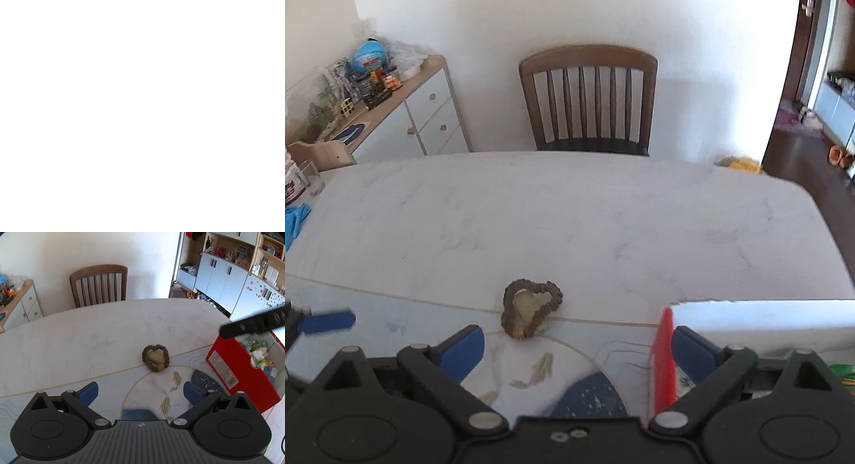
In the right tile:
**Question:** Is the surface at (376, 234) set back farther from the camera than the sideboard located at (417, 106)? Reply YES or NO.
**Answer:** NO

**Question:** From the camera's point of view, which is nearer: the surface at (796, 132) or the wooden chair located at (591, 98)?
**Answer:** the wooden chair located at (591, 98)

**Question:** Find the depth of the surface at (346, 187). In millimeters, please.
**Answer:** 568 mm

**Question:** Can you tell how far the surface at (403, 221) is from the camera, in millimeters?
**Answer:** 464 mm

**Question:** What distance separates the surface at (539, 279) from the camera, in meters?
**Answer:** 0.367 m

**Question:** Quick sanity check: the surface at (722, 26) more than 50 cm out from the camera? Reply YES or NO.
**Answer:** YES

